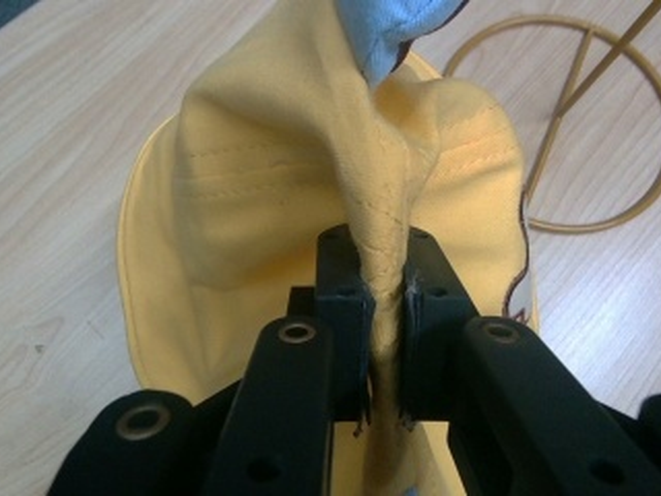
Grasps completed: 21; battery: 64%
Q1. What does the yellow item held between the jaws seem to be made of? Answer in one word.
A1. Fabric

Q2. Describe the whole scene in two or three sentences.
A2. A black two-fingered gripper is pinching a fold of yellow fabric that has stitched seams and a patch of blue material at the top. The fabric is over a pale surface with a wood-grain pattern. A tan ring with thin rods attached lies off to the right.

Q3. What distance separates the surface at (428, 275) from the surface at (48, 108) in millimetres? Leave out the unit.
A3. 317

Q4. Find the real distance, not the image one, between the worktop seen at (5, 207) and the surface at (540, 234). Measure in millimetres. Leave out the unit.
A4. 341

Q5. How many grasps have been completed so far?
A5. 21 grasps have been completed.

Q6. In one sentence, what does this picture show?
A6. It shows a black gripper holding a bunched-up piece of yellow fabric above a light wood-grain surface.

